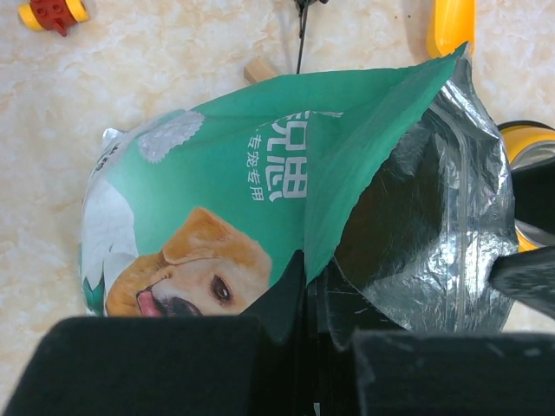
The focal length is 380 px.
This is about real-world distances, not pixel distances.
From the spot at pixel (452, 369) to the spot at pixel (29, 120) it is 52 centimetres.
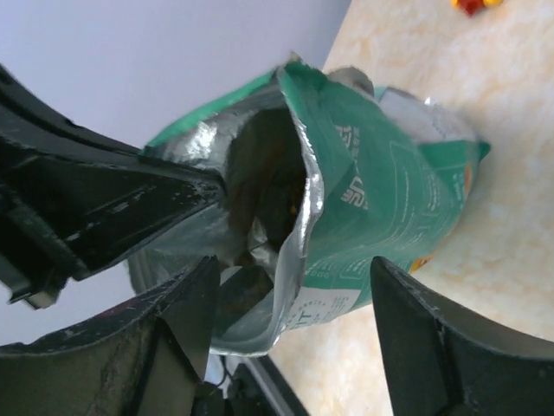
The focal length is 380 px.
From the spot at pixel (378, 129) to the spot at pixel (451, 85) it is 36 centimetres.
